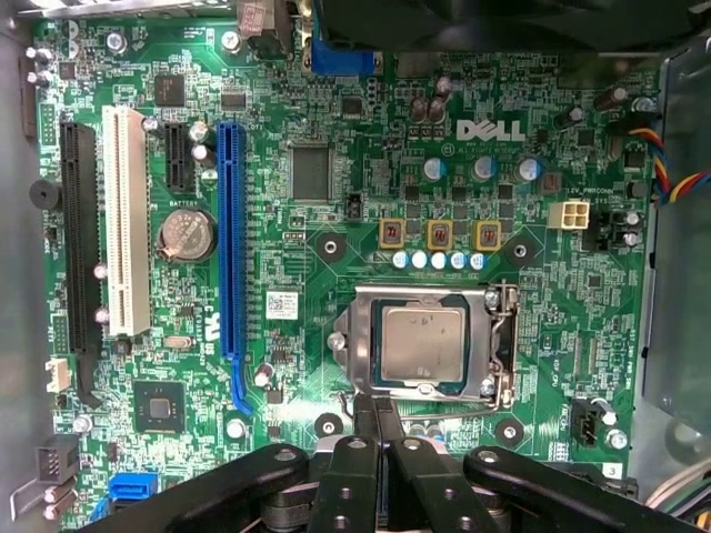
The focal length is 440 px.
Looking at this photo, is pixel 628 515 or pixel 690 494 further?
pixel 690 494

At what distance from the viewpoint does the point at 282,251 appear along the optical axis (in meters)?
0.18

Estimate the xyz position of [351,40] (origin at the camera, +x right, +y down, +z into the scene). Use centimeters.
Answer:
(0.0, -6.0, 11.2)

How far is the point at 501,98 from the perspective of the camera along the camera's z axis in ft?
0.56

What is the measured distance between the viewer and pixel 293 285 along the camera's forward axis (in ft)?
0.59

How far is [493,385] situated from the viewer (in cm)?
17.9

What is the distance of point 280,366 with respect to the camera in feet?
0.60

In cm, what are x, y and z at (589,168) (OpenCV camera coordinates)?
(9.2, -4.2, 17.1)

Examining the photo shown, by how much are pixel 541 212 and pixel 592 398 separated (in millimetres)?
79

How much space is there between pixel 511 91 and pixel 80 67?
171 millimetres

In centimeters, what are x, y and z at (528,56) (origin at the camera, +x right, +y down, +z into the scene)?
(6.7, -8.4, 16.8)

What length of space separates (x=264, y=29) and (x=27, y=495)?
204 millimetres

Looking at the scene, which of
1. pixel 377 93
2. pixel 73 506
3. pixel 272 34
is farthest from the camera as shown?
pixel 73 506

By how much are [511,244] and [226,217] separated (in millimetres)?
112

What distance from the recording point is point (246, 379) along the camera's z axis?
184 mm

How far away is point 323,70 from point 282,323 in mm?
101

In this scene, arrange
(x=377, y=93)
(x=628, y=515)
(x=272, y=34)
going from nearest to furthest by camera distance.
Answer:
(x=628, y=515) → (x=272, y=34) → (x=377, y=93)

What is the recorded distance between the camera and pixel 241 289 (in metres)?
0.17

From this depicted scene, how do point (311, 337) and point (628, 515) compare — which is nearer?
point (628, 515)

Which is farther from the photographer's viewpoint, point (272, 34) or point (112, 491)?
point (112, 491)

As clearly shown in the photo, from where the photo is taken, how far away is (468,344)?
0.17 meters

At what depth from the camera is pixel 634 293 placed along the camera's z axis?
0.573ft

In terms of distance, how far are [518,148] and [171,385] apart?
17.1cm
